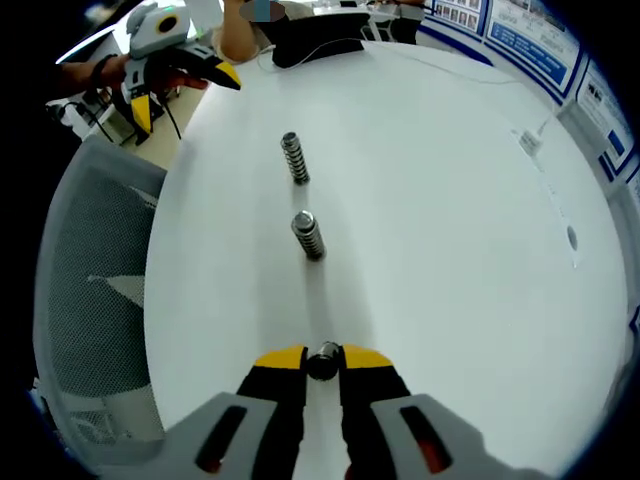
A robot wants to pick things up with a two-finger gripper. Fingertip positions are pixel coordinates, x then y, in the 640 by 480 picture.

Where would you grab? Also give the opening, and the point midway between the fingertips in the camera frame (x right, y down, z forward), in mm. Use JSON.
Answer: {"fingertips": [[285, 251], [335, 232]], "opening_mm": 37, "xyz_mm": [-9, -4, 146]}

